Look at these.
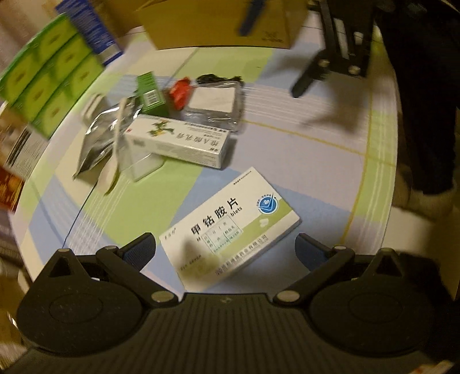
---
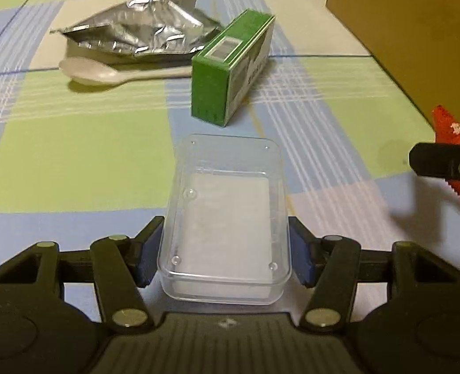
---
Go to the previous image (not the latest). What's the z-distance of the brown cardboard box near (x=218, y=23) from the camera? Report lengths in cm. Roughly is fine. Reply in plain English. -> Measured from the camera, the brown cardboard box near (x=218, y=23) is 32 cm away.
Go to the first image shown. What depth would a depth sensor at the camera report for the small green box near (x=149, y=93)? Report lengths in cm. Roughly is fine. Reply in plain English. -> The z-distance from the camera to the small green box near (x=149, y=93) is 28 cm.
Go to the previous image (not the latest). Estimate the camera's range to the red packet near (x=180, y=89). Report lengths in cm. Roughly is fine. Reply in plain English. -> The depth of the red packet near (x=180, y=89) is 32 cm.
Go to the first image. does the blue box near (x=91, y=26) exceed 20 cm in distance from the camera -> Yes
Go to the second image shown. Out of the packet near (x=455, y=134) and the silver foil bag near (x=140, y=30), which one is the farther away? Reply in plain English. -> Ranking the packet near (x=455, y=134) and the silver foil bag near (x=140, y=30) by depth, the farther comes out as the silver foil bag.
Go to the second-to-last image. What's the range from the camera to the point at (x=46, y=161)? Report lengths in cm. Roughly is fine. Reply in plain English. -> The z-distance from the camera to the point at (x=46, y=161) is 40 cm.
